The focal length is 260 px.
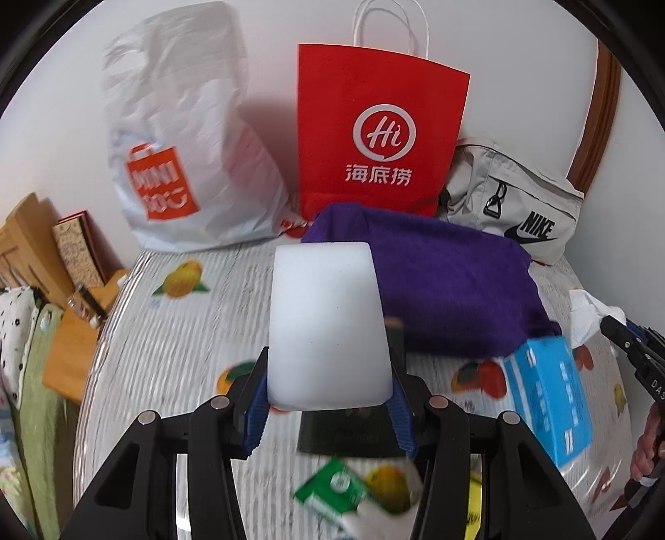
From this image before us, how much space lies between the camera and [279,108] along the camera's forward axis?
334mm

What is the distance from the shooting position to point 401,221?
14.50 inches

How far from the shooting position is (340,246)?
0.128 m

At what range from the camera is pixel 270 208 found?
0.333 metres

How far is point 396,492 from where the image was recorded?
170 mm

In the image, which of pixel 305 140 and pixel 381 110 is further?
pixel 305 140

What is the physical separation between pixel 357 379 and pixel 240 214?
0.270 meters

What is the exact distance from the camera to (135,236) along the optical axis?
0.318 meters

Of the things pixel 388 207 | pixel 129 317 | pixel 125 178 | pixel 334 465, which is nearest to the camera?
pixel 334 465

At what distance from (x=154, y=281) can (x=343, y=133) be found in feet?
1.068

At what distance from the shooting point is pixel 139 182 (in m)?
0.217

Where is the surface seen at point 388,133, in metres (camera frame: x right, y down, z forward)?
(0.078, -0.203, 0.283)

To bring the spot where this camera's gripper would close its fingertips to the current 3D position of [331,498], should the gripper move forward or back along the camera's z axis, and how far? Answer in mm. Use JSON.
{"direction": "forward", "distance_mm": 33}

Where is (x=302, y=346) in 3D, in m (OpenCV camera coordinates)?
(-0.010, 0.023, 0.100)

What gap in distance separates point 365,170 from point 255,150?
15.2 centimetres

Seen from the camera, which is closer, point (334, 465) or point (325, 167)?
point (334, 465)

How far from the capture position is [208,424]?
0.205 feet

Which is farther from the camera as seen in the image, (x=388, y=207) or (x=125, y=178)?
(x=388, y=207)

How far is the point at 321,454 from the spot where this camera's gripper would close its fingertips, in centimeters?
7.9

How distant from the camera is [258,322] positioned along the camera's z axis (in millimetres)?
277

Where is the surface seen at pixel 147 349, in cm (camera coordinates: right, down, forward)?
(-21.2, 7.1, 23.9)

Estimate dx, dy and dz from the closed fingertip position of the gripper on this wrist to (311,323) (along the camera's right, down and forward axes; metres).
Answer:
(-0.007, -0.020, -0.025)

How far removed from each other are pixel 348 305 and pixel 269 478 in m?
0.183

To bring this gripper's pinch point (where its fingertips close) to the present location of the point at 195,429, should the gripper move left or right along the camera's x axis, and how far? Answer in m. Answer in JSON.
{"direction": "left", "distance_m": 0.039}

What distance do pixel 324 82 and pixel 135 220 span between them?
308 millimetres

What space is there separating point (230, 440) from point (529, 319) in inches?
15.38

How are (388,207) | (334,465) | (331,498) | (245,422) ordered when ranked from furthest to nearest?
(388,207), (334,465), (331,498), (245,422)
